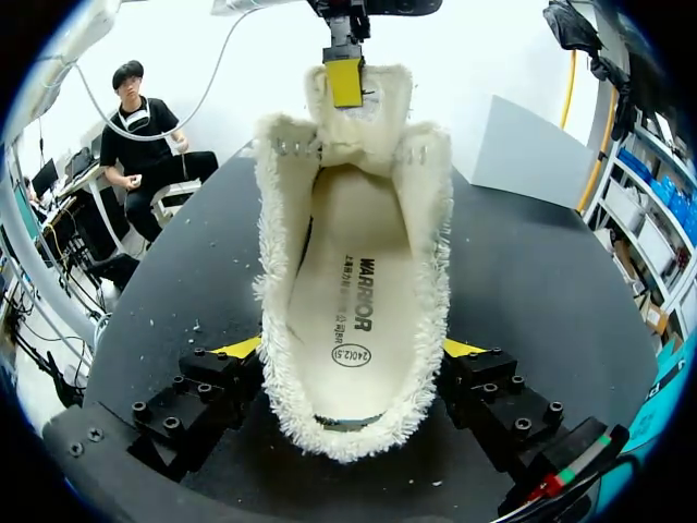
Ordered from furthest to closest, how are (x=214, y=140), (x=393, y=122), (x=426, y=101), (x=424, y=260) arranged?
1. (x=214, y=140)
2. (x=426, y=101)
3. (x=393, y=122)
4. (x=424, y=260)

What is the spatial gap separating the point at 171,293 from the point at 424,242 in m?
0.175

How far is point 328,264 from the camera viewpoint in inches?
4.79

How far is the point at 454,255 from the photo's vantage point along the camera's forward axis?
0.588 feet

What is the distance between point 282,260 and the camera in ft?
0.296

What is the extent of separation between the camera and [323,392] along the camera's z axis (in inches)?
3.21

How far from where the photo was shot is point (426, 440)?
8.3 cm

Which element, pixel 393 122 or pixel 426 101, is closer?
pixel 393 122

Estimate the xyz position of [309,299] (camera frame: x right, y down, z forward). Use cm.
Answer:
(-2.0, 2.0, 11.0)

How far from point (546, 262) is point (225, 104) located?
5.707ft

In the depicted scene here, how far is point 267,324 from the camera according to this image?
0.081 m

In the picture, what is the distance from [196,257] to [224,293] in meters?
0.055

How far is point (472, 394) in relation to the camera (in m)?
0.058

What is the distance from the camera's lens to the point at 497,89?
19.3 centimetres

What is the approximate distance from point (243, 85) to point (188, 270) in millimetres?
1528

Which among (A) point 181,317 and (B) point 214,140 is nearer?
(A) point 181,317

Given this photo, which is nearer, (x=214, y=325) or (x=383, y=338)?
(x=383, y=338)

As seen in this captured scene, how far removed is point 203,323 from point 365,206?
0.127 metres

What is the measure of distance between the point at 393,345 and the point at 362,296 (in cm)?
2.9

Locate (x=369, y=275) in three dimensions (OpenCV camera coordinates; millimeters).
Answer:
(10, 8, 118)

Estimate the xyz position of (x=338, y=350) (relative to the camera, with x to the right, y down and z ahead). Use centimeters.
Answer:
(-0.5, 4.0, 9.6)

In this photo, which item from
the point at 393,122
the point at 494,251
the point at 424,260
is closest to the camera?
the point at 424,260

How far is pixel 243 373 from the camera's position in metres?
0.073
